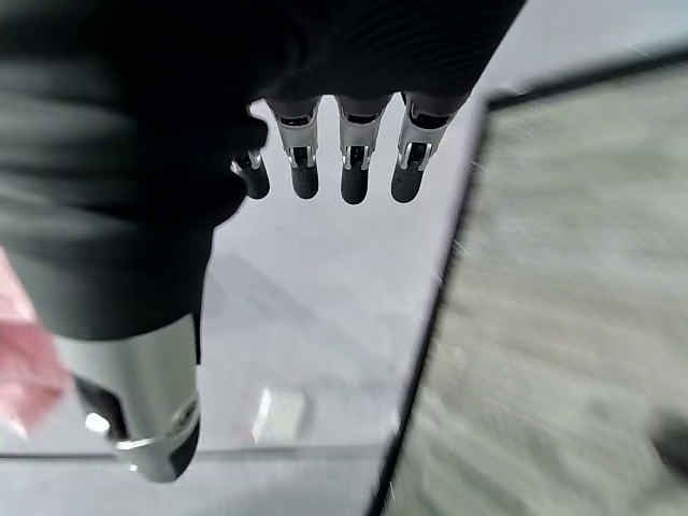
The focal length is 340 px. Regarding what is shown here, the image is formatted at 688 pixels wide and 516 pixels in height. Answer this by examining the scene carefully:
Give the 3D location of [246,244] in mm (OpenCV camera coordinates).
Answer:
(-146, -53, 608)

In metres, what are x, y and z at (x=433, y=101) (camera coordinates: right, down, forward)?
(0.032, -0.052, 0.103)

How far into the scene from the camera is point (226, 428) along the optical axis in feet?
1.98

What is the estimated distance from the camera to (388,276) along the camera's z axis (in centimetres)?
77.4

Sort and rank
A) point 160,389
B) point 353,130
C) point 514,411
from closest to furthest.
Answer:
point 160,389 < point 353,130 < point 514,411

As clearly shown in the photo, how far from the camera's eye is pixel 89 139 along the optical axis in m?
0.05

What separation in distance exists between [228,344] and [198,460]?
0.20 metres

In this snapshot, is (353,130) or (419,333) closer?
(353,130)

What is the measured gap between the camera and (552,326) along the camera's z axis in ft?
2.15

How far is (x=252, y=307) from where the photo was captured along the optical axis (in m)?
0.62

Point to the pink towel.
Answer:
[28,372]

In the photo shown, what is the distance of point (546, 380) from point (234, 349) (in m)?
0.58

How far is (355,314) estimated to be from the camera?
73.4cm

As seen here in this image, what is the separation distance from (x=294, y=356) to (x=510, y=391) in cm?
43.9

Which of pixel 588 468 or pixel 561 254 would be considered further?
pixel 561 254

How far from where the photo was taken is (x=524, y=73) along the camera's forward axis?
2.165 feet

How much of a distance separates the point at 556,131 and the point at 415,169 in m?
0.80

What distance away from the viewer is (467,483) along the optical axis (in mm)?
696
